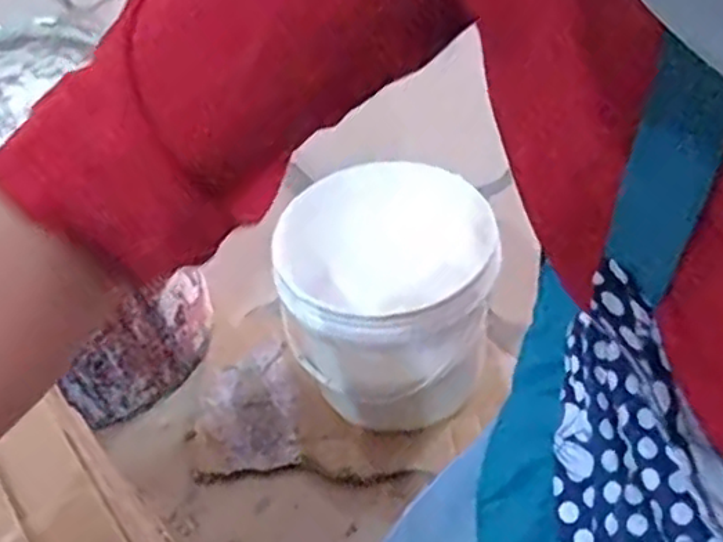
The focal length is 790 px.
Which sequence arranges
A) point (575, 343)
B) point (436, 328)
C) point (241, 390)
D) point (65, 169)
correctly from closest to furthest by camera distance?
1. point (65, 169)
2. point (575, 343)
3. point (436, 328)
4. point (241, 390)

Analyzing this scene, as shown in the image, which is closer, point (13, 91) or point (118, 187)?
point (118, 187)

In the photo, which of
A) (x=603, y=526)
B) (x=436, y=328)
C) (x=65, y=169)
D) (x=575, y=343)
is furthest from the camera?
(x=436, y=328)

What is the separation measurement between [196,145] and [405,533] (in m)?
0.316

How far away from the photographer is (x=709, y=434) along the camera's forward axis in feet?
0.977

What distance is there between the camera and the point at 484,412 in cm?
83.2

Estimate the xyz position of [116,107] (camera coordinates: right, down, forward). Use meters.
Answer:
(-0.095, -0.064, 0.311)

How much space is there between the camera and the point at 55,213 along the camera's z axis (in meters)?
0.318

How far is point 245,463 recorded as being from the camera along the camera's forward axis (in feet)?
2.654

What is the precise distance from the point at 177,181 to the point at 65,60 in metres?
0.564

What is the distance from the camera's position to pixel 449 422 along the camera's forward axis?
0.823 m

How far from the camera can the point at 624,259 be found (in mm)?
289

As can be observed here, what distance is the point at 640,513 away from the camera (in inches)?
18.08

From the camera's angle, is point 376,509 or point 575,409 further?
point 376,509

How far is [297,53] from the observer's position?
0.997 ft

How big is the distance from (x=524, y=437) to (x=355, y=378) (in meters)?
0.260

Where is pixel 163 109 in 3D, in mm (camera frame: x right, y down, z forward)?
(-78, -63, 313)

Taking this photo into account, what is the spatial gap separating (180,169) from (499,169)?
81.4 cm

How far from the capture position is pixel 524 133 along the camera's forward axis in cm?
27.7

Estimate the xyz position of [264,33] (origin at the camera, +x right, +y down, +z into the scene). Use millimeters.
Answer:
(-36, -89, 298)

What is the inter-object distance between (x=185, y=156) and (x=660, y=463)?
0.316 metres

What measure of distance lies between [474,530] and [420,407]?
13.83 inches
